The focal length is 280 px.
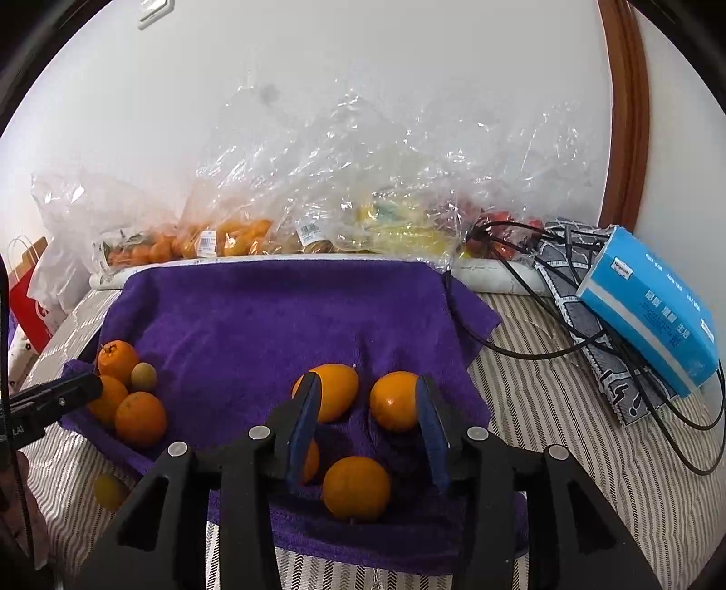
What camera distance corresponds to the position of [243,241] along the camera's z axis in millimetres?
313

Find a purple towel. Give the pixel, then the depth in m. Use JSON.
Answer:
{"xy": [254, 326], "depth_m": 0.228}

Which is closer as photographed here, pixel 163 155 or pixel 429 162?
pixel 429 162

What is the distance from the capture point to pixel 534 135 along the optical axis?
29.1 centimetres

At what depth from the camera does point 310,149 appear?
301mm

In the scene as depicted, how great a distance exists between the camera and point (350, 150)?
0.950 ft

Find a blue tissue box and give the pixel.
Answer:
(654, 308)

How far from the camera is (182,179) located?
34.0cm

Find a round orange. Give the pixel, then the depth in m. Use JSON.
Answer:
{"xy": [394, 400], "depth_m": 0.138}

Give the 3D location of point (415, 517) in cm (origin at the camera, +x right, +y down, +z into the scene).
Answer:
(2.2, 9.8, 10.4)

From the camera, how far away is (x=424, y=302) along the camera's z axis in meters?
0.206

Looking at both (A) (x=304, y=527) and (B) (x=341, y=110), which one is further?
(B) (x=341, y=110)

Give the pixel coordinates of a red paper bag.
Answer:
(27,295)

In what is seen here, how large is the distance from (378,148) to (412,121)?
8.6 cm

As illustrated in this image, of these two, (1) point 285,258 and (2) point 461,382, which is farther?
(1) point 285,258

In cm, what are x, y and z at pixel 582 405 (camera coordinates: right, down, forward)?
(15.4, 7.0, 15.0)

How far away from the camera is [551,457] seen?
6.0 cm

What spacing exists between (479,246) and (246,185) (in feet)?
0.971

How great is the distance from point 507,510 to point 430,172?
11.65 inches

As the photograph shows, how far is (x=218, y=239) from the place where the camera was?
31.2cm

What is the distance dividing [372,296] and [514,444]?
0.160 metres
